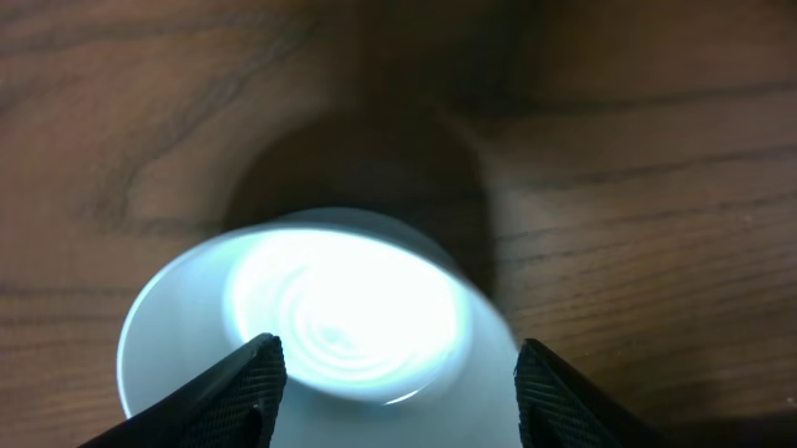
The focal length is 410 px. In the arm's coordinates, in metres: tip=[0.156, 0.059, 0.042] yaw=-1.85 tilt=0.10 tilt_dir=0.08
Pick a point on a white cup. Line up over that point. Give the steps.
White cup: at (328, 278)
Where the gripper would land: (400, 271)
Gap right in the image: about -0.026 m
Gap up in the image: about -0.003 m
Image right, in the arm's axes = (cos(yaw), sin(yaw)) = (cos(-1.85), sin(-1.85)) = (-0.276, -0.961)
Image up, in the arm's axes = (-sin(yaw), cos(yaw)) = (0.961, -0.276)
Move = gap right * image right + gap up * image up = -0.026 * (-0.276, -0.961) + (-0.003) * (0.961, -0.276) = (0.004, 0.026) m
New position = tip + move = (0.156, 0.059) + (0.004, 0.026) = (0.160, 0.085) m
Distance to move = sqrt(0.004^2 + 0.026^2) = 0.026 m
Lined up already (within 0.02 m)? 0.026 >= 0.02, so no
